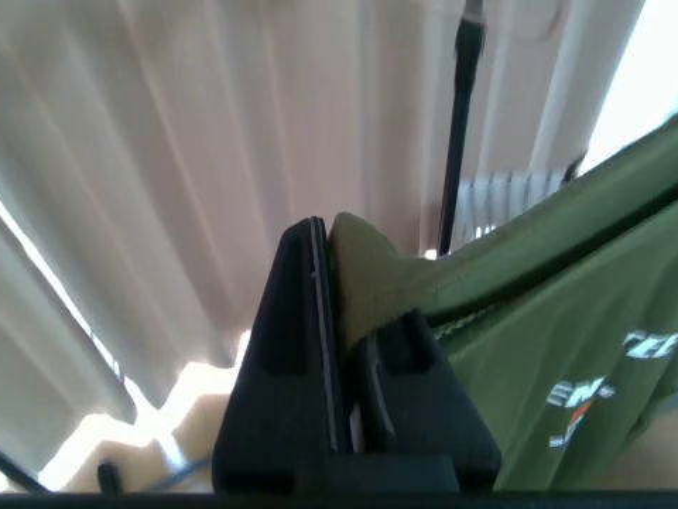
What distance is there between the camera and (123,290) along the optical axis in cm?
84.6

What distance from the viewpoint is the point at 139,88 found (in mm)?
646

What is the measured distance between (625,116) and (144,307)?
127.8 centimetres

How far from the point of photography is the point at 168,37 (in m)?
0.621

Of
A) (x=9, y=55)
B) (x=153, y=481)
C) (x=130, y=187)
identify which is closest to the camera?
(x=9, y=55)

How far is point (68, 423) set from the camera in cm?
99.1

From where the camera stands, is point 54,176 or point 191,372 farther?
point 191,372

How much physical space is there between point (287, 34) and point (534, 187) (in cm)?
53.1

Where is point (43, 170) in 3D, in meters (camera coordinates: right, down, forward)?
(-0.444, -0.126, 0.641)

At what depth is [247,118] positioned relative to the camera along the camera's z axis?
74.6 centimetres

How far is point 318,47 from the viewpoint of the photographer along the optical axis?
2.455 ft

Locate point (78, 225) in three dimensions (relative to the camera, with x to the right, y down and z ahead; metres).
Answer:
(-0.436, -0.048, 0.721)

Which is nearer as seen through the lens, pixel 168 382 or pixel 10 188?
pixel 10 188

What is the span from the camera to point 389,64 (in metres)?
0.837

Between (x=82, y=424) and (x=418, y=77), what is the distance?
41.97 inches

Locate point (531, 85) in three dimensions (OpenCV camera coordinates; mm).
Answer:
(425, -378, 1070)

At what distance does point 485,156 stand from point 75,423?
1.157 m

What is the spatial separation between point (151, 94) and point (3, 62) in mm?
191

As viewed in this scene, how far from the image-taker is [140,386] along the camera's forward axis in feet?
3.278

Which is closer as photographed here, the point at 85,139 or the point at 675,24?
the point at 85,139

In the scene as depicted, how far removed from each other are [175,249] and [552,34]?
35.31 inches

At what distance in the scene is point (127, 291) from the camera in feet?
2.802

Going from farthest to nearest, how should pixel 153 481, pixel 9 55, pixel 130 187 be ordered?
pixel 153 481 → pixel 130 187 → pixel 9 55
